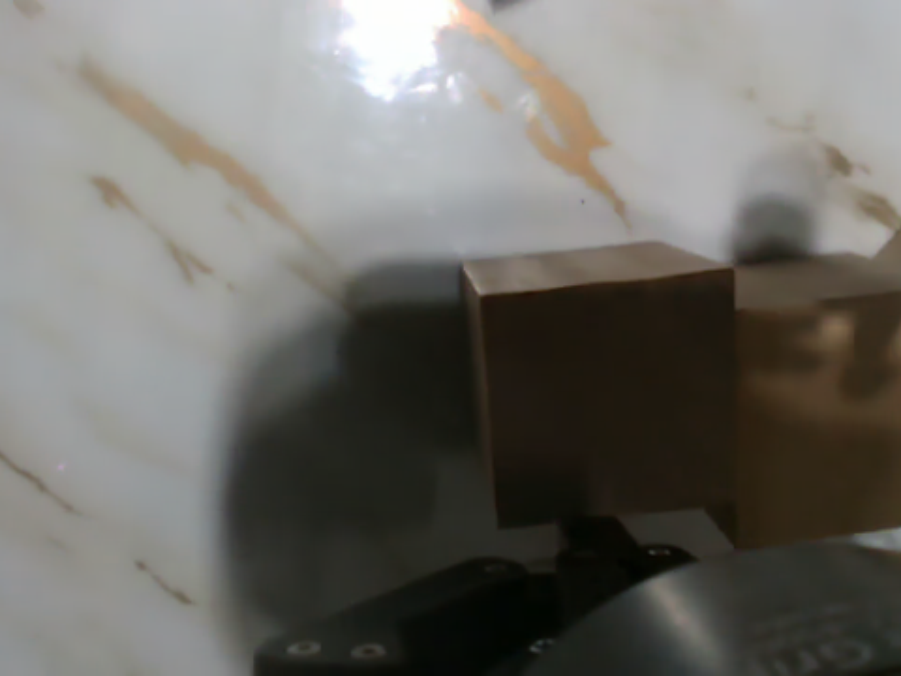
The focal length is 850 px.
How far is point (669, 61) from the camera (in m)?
0.239
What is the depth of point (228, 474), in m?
0.258
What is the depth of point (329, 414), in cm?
25.6
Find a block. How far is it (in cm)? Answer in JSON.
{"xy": [603, 322], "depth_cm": 17.5}
